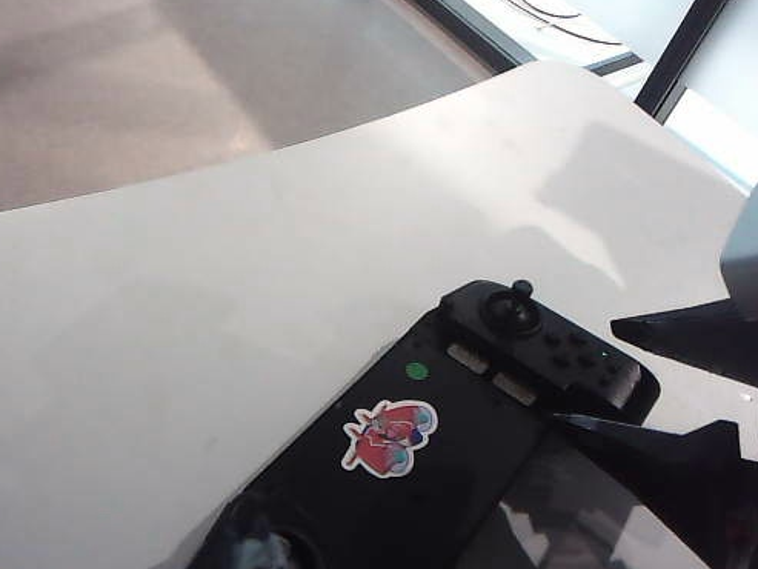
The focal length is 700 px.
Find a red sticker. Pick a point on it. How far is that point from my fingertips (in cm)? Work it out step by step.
Where the fingertips would meet: pixel (240, 542), depth ≈ 9.5 cm
Red sticker: pixel (389, 431), depth ≈ 30.3 cm
Ahead = object depth - fingertip depth = 30.3 - 9.5 = 20.8 cm
Right of the fingertips ≈ 4.4 cm
Down from the fingertips ≈ 3.5 cm
Total distance = √(ahead² + right² + down²) = √(20.8² + 4.4² + 3.5²) = 21.5 cm
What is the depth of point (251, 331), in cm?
36.1
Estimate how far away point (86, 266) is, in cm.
37.0
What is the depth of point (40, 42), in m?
1.640
